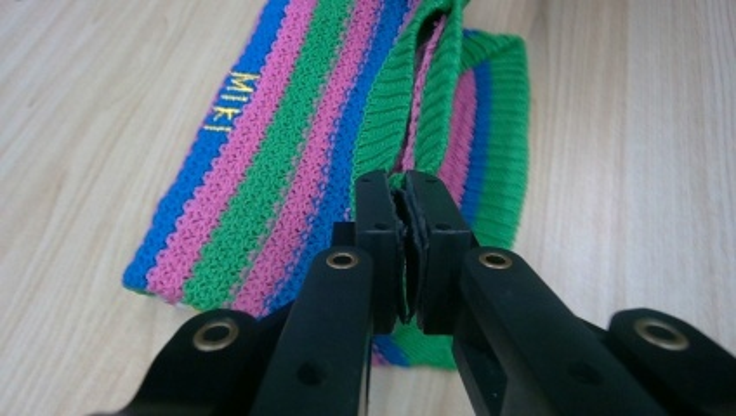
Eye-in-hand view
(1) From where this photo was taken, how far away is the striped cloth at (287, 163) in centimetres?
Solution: 15.1
